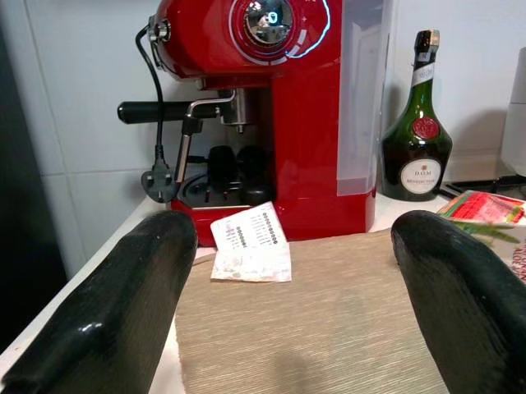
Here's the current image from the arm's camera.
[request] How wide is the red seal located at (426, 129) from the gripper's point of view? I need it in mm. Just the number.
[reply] 38
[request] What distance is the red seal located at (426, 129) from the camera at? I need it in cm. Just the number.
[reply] 48.6
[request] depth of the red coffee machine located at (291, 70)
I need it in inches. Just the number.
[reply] 13.5
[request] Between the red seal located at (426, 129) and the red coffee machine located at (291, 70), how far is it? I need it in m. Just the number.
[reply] 0.254
